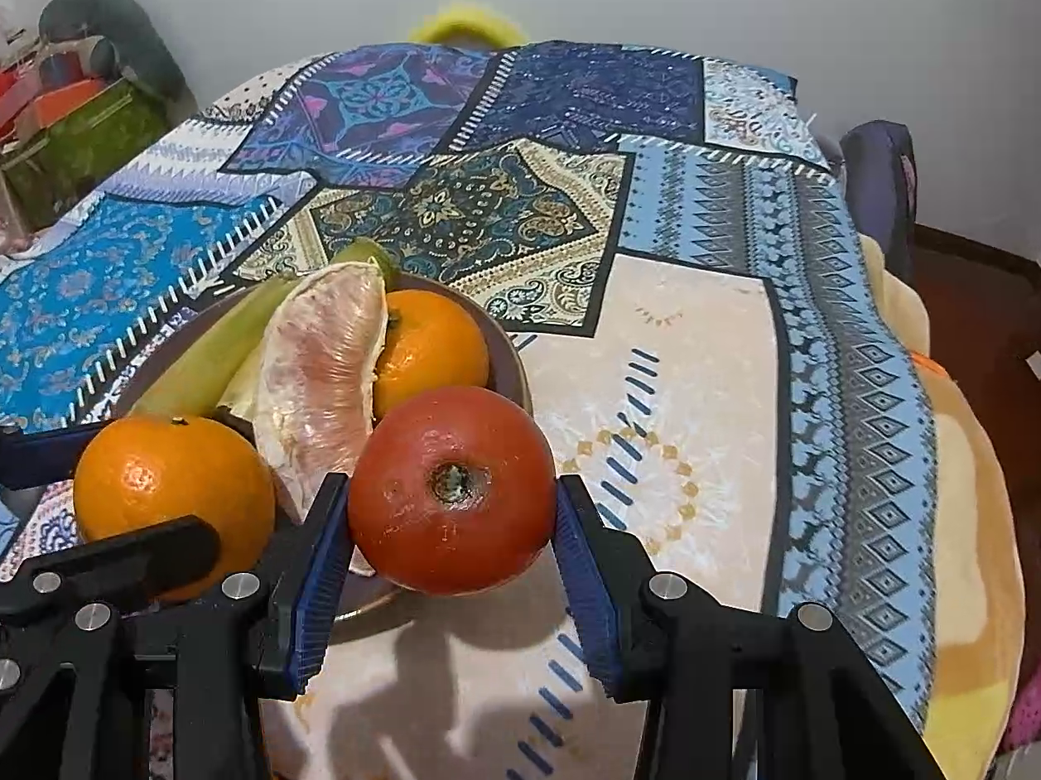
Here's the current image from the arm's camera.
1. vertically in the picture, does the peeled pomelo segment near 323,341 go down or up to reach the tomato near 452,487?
down
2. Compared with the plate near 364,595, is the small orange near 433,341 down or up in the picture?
up
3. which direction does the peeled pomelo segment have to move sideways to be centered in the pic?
right
